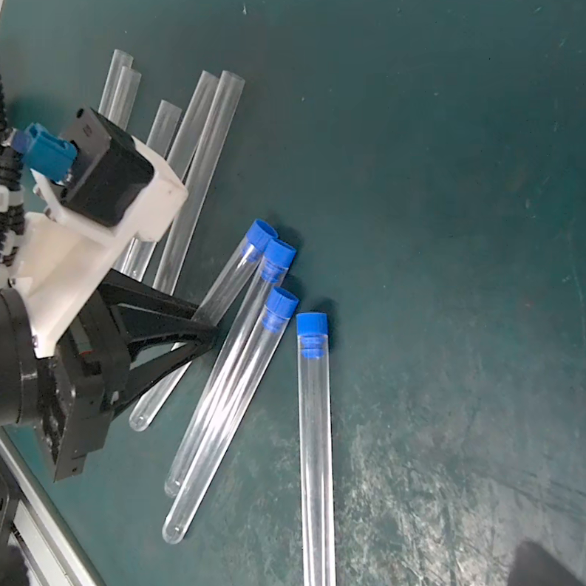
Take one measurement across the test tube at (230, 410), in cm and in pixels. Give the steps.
Actual size ≈ 16.9 cm
Endpoints: (168, 543), (287, 291)
Size in pixels = √((287 − 168)² + (543 − 291)²) = 279 px
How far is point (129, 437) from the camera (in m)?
0.353
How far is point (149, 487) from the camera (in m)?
0.333
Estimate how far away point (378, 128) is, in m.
0.252
